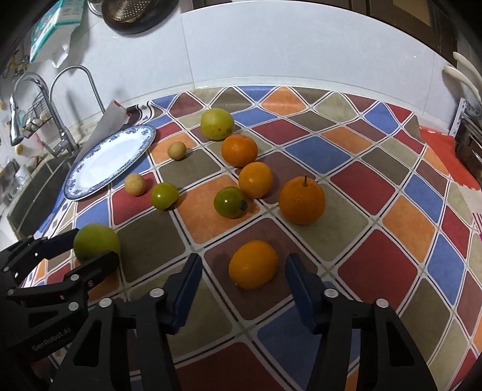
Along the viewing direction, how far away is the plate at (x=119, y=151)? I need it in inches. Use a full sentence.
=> Seen from the camera, the plate at (x=119, y=151) lies at a depth of 11.6 in.
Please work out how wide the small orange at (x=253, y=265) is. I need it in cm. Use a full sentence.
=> A grasp on the small orange at (x=253, y=265) requires a jaw opening of about 3.5 cm.
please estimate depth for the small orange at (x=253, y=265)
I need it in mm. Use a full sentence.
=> The distance from the camera to the small orange at (x=253, y=265) is 115 mm.
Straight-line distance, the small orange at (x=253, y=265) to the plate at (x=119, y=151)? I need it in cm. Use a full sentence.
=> The distance separating the small orange at (x=253, y=265) and the plate at (x=119, y=151) is roughly 33.9 cm.
